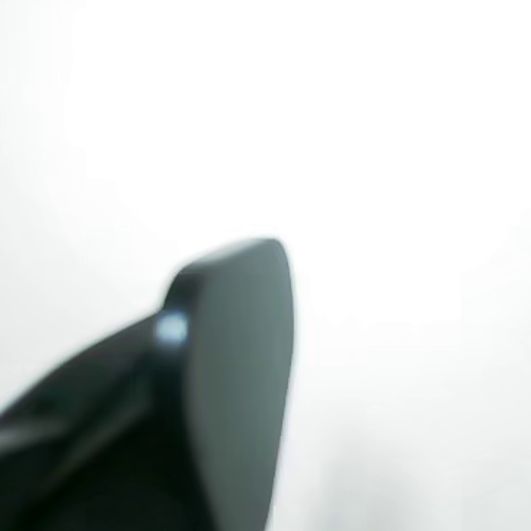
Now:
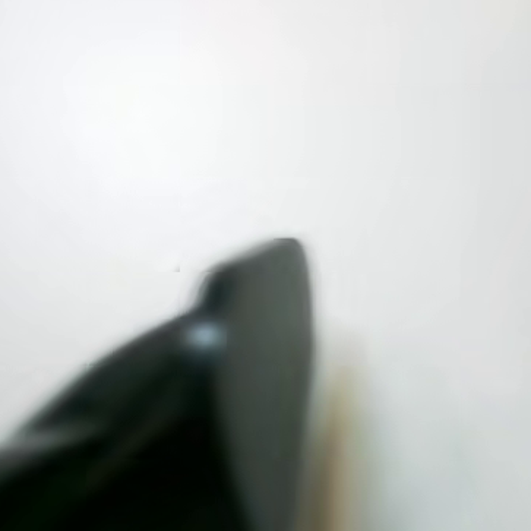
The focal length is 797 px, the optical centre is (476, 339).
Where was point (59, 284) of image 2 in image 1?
out of view
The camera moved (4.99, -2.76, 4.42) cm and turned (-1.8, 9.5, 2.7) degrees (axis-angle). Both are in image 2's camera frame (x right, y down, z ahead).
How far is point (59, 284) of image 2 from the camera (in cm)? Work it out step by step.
In image 1: out of view, so can't triangulate
Depth by eye ≈ 11.3 cm
